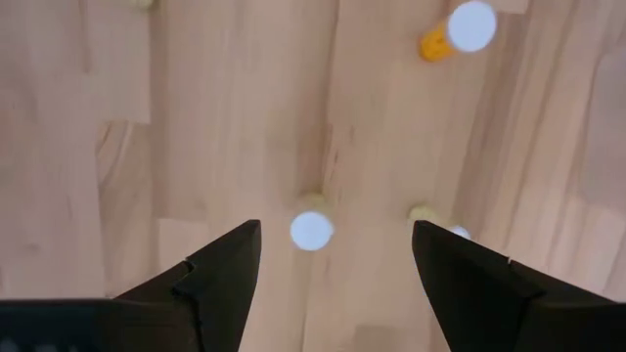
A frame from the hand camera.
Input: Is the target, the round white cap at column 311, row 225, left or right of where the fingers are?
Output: left
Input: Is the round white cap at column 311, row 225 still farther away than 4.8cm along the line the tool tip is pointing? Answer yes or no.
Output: yes
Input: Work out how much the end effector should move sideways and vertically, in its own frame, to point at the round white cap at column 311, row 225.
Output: left: 1.2cm / down: 4.0cm
